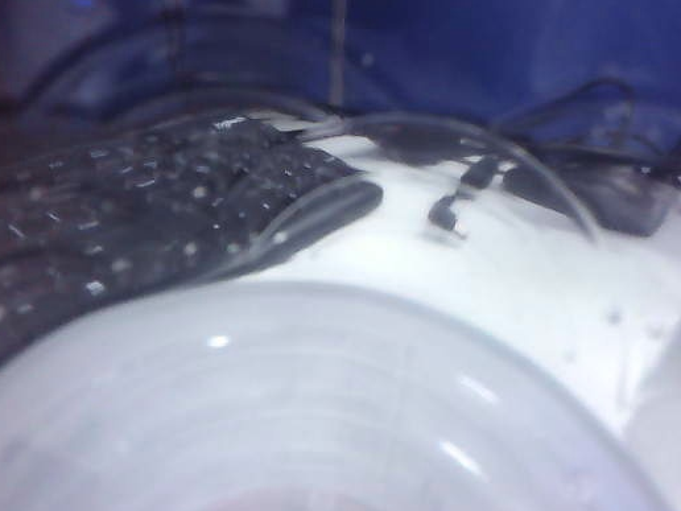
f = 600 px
Quick check: how far is pixel column 356, row 170 from pixel column 42, row 279? Answer in meters. Leave out the unit.
0.210

Distance of pixel column 42, row 279 from camera < 0.4m? True or false?
true

From where this photo was taken, how far away is pixel column 632, row 270? Answer in meters. Leave out the unit.
0.344

Which is more close to camera, pixel column 166, row 217 or pixel column 429, row 170?
pixel column 166, row 217

